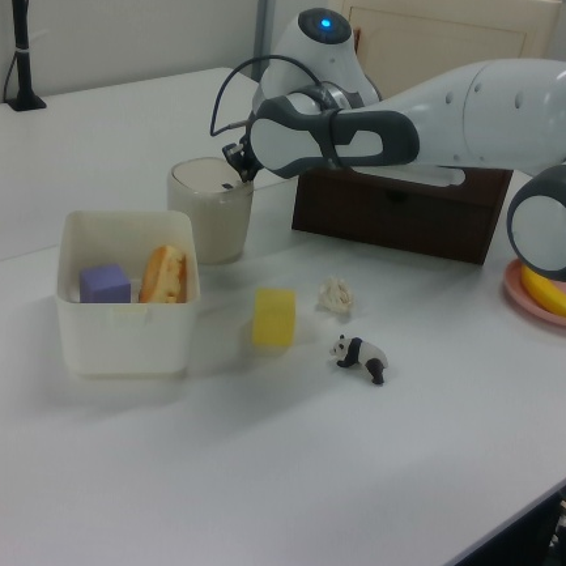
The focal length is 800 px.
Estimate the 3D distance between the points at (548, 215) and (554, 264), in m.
0.044
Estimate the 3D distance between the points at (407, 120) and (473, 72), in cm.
8.0
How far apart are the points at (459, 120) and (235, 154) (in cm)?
46.8
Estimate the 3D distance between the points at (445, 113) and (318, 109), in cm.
19.8
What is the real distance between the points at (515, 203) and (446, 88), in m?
0.162
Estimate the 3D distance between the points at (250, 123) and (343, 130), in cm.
30.3
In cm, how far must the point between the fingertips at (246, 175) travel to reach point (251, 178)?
1.1
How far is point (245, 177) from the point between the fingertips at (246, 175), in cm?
1.9
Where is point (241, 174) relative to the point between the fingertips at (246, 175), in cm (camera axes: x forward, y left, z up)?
-2.4, 0.8, -0.1
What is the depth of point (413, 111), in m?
0.822
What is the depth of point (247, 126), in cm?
116.7
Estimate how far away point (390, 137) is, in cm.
83.5
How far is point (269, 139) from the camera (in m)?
0.958
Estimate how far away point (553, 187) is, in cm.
67.4
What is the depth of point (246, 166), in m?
1.249
